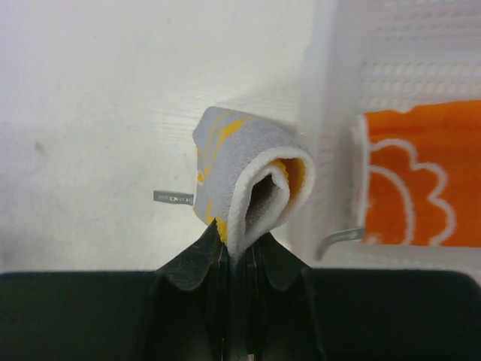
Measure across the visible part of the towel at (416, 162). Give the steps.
Real size ≈ 12.3 cm
Opposite edges: (416, 107), (416, 245)
Apparent size = 245 - 107 = 138 px
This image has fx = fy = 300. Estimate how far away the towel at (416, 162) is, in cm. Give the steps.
Depth = focal length * real size / apparent size = 300 * 12.3 / 138 = 26.7 cm
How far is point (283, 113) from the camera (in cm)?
30.9
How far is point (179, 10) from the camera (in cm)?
32.3
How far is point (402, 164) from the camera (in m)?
0.26
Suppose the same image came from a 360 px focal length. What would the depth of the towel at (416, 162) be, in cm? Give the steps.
Depth = focal length * real size / apparent size = 360 * 12.3 / 138 = 32.1 cm
